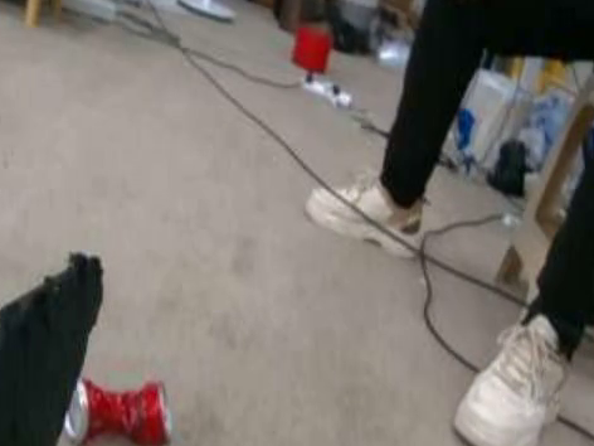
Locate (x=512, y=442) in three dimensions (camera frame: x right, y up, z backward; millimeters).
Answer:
(318, -243, -882)

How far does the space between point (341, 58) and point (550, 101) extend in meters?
1.27

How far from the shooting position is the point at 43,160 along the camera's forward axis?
1.24 metres

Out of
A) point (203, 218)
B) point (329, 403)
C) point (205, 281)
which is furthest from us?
point (203, 218)

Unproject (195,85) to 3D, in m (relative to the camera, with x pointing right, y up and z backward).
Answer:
(-0.347, 0.351, -2.139)

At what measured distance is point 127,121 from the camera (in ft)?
5.23

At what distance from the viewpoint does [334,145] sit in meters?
2.05

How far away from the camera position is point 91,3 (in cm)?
248.9

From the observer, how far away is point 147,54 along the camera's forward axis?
229.1 centimetres

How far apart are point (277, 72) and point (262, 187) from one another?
4.180 feet

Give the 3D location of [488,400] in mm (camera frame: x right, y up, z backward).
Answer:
(287, -199, -898)

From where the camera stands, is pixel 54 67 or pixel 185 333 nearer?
pixel 185 333

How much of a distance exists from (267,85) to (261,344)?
1627 mm

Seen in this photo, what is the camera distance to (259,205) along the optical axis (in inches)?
55.71

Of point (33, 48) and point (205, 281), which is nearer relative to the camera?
point (205, 281)

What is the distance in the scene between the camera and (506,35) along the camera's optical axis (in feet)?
4.18

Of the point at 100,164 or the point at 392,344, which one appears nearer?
the point at 392,344

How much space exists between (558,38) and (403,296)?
1.616ft

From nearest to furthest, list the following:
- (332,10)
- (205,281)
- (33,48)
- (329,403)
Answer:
(329,403) < (205,281) < (33,48) < (332,10)

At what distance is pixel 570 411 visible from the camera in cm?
107.8

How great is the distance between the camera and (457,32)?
1279mm

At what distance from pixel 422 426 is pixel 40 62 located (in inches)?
54.67

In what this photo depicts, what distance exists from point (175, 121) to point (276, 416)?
1.04m
